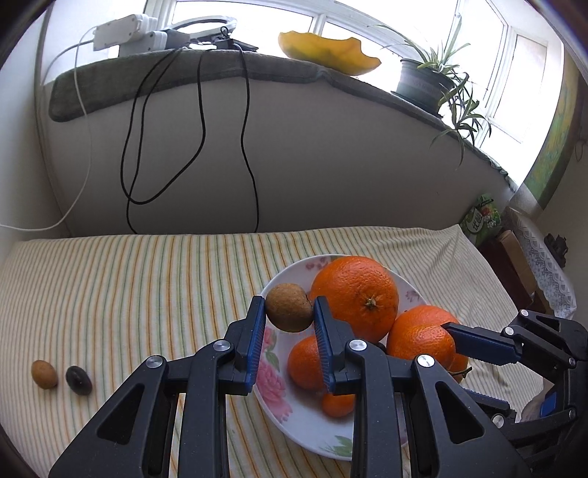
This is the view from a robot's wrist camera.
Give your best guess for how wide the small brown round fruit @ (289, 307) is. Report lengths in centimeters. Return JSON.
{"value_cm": 2.4}

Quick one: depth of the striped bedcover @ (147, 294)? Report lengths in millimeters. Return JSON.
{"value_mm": 164}

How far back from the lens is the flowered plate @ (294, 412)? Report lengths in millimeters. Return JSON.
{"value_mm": 112}

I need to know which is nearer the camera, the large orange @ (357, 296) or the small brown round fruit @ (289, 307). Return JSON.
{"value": "small brown round fruit"}

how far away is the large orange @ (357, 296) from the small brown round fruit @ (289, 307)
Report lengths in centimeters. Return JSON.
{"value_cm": 5.7}

